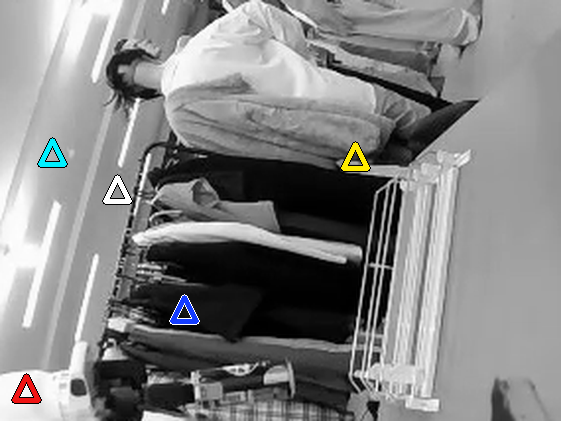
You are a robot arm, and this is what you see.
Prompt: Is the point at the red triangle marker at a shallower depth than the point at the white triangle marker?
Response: Yes

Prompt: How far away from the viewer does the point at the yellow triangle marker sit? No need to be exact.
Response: 2.1 m

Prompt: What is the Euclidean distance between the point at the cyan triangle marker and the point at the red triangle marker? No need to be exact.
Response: 3.3 m

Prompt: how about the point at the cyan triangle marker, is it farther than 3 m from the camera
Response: Yes

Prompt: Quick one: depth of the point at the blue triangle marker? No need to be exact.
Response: 1.7 m

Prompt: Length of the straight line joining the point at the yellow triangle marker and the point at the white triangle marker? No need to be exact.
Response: 3.4 m

